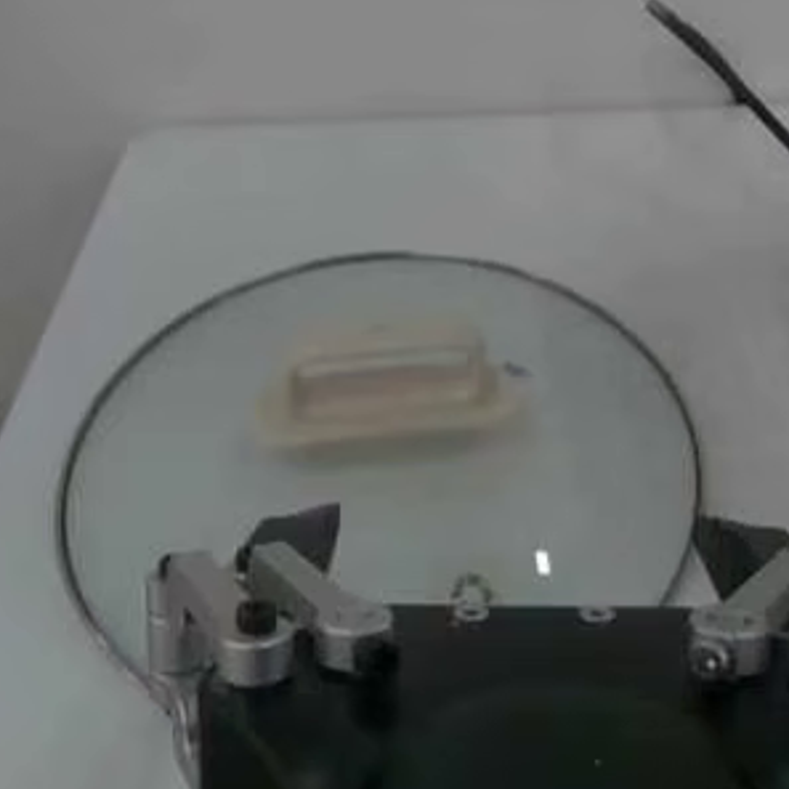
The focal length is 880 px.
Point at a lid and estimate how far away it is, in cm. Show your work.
Location: (418, 389)
Opposite edges: (65, 484), (682, 408)
Span in the image = sqrt((682 - 65)**2 + (484 - 408)**2) = 622 px
Real span ~ 27.6 cm
Depth = focal length * real span / span in the image = 880 * 27.6 / 622 = 39.0 cm
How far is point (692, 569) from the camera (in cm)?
33.8
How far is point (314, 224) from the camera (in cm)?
52.6
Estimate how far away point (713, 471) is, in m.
0.383
